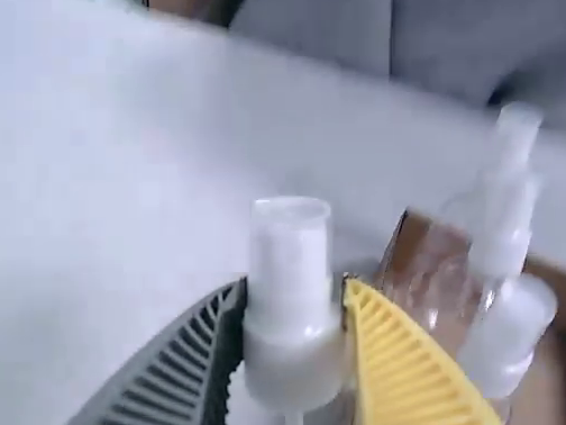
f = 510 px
Depth of the surface at (51, 110) from the viewer? Answer in a sentence. It's roughly 383 mm from the lens.
distance from the surface at (438, 187) to the surface at (392, 376)? Tell me briefly. Straight line: 314 mm.
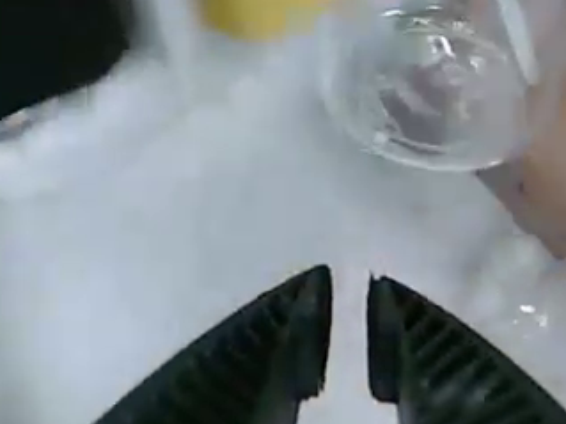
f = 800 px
Depth of the surface at (203, 141) from the viewer? Answer in a sentence. It's roughly 295 mm from the lens.
distance from the surface at (203, 141) to the surface at (258, 190)? Tell me briefly. Straight line: 30 mm.
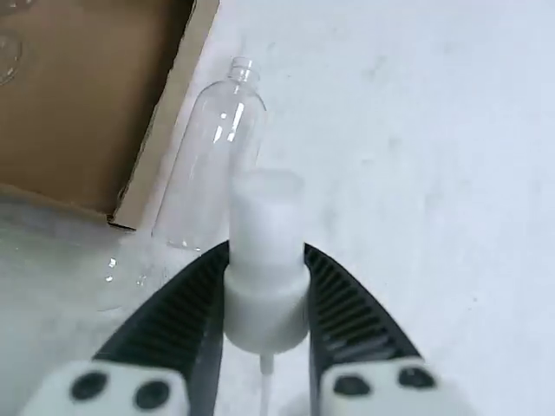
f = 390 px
Depth of the surface at (401, 388) from the viewer? Answer in a sentence. It's roughly 75 mm from the lens.
distance from the surface at (449, 256) to the surface at (475, 175)? Tell me briefly. Straight line: 64 mm.
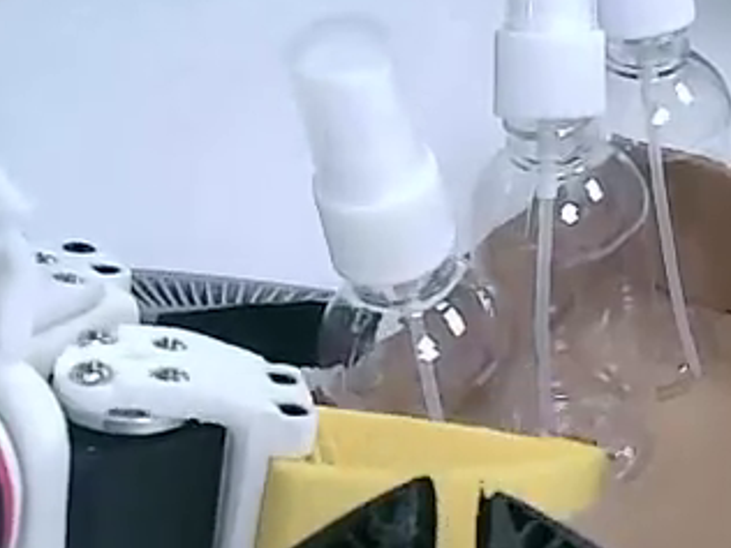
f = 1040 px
Depth of the surface at (480, 8) from the viewer? Answer in a sentence. It's roughly 555 mm from the lens.
distance from the surface at (56, 382) to the surface at (480, 8)? Tell me briefly. Straight line: 449 mm.
